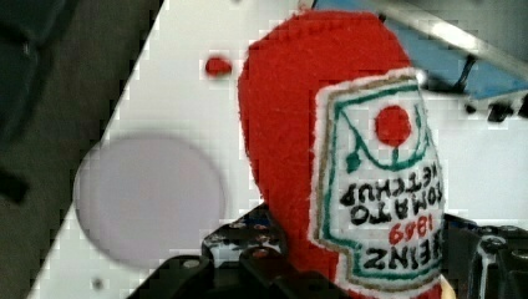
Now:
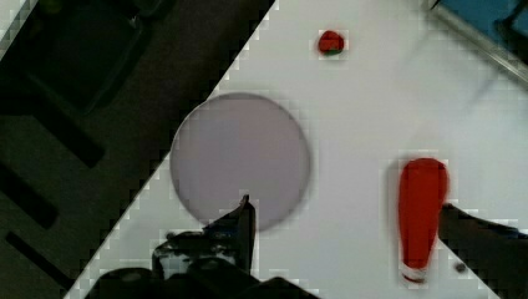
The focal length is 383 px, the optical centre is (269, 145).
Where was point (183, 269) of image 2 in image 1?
on the gripper
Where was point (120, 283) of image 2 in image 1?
on the gripper
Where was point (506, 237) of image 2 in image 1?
on the gripper
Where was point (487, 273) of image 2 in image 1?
on the gripper
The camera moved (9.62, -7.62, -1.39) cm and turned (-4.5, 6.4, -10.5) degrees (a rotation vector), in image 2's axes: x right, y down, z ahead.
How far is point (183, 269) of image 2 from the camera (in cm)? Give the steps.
In image 1: it moves with the camera, so can't triangulate
Depth ≈ 10.4 cm
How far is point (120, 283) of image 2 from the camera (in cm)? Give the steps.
In image 1: it moves with the camera, so can't triangulate
Depth ≈ 9.3 cm
